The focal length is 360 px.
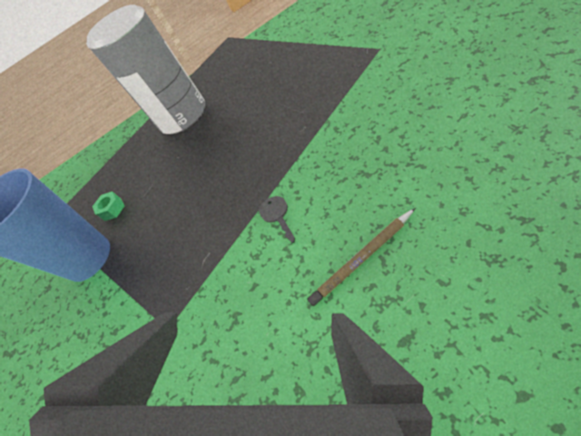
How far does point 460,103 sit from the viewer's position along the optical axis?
0.999ft

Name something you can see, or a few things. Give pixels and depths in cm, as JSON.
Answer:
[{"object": "cup", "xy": [46, 230], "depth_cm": 29.2}, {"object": "pen", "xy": [359, 259], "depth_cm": 25.0}, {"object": "nut", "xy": [111, 209], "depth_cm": 37.4}, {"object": "key", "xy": [276, 214], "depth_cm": 30.3}, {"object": "can", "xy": [146, 68], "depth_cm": 36.0}]

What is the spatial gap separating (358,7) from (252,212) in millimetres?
307

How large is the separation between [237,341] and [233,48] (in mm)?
404

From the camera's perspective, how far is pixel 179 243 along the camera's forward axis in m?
0.328

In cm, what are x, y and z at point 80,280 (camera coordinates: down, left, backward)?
(6.0, 20.2, -34.4)

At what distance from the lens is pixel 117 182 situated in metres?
0.416

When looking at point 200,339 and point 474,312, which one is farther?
point 200,339

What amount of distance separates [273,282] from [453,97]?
22.1 centimetres

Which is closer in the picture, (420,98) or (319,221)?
(319,221)

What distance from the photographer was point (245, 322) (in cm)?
26.2

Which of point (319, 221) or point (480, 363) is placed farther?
point (319, 221)

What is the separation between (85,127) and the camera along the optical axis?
2.432 m

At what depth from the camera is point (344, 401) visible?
0.695 feet

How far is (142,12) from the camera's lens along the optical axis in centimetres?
34.7

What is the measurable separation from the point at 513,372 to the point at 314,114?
0.270 meters

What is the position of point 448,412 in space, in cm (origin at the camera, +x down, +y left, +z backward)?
(10.4, -8.5, -19.2)

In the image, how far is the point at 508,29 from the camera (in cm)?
33.2
